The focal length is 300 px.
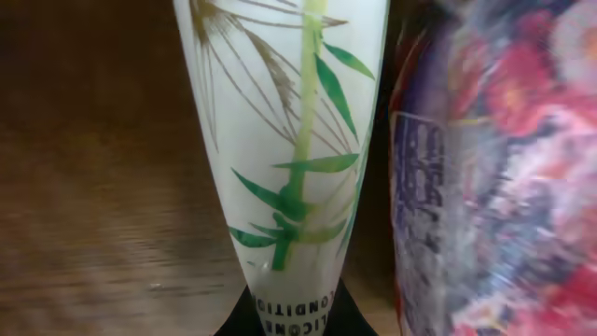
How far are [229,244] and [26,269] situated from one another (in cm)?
11.6

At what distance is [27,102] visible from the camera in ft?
0.431

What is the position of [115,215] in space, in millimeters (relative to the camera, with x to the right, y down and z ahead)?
(-87, 22, 142)

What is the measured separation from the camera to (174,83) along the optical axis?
12.1 cm

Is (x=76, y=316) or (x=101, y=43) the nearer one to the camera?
(x=101, y=43)

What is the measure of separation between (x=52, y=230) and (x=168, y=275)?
0.206 ft

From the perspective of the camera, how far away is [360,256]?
13.0 cm

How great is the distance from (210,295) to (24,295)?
0.357ft

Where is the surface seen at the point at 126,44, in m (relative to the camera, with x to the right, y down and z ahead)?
(-0.068, -0.049, 0.119)

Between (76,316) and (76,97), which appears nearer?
(76,97)

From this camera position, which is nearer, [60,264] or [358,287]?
[358,287]

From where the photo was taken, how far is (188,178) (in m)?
0.132

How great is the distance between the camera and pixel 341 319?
0.063m

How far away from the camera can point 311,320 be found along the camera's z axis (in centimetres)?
6.7

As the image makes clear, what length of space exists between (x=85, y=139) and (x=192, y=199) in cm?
5.4

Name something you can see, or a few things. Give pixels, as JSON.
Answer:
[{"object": "white tube", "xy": [289, 140]}]

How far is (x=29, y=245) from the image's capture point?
155 millimetres

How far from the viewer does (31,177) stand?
0.143m
